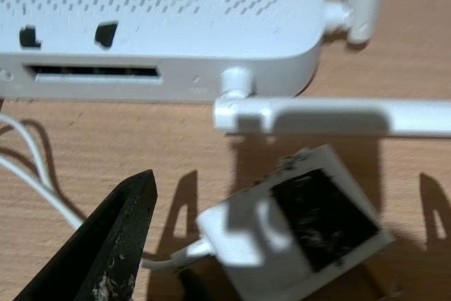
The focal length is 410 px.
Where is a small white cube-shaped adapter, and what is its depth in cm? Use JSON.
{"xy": [294, 240], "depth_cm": 13.9}
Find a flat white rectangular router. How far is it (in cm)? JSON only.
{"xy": [90, 26], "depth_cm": 15.4}
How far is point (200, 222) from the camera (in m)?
0.144
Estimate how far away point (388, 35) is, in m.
0.196
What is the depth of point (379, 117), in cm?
15.4
